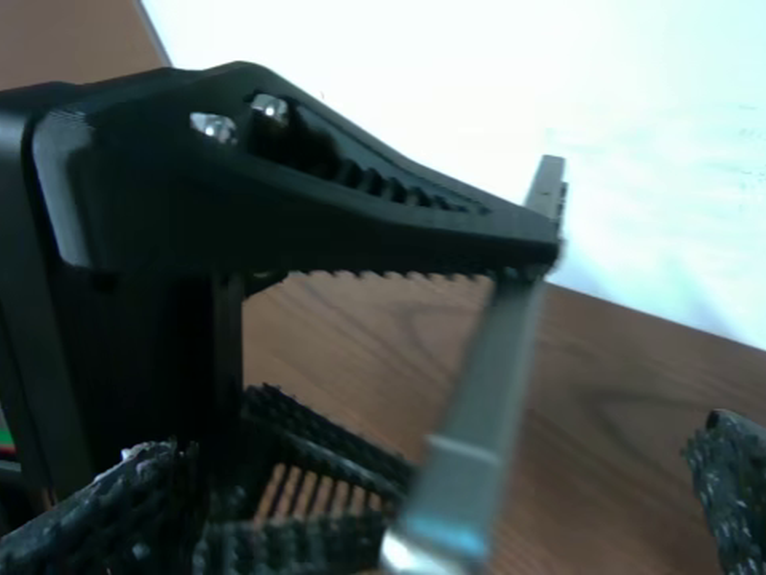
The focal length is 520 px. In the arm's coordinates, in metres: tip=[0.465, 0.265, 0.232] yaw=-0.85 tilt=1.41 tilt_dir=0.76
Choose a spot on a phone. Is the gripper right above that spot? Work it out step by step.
Phone: at (482, 398)
Where the gripper would land: below the image
Error right in the image ≈ 0.014 m
Error up in the image ≈ -0.012 m, after correcting for the viewing angle (in raw pixels, the point is above the landing spot)
Image right, in the arm's axes = (cos(yaw), sin(yaw)) = (cos(-0.85), sin(-0.85)) = (0.660, -0.751)
Image up, in the arm's axes = (-sin(yaw), cos(yaw)) = (0.751, 0.660)
Move = error right × image right + error up × image up = 0.014 × (0.660, -0.751) + (-0.012) × (0.751, 0.660) = (0.000, -0.018) m
Goal = tip + move = (0.465, 0.265) + (0.000, -0.018) = (0.465, 0.247) m
Length of the move = √(0.000² + (-0.018)²) = 0.018 m
Lined up (within 0.02 m)? 0.018 < 0.02, so yes
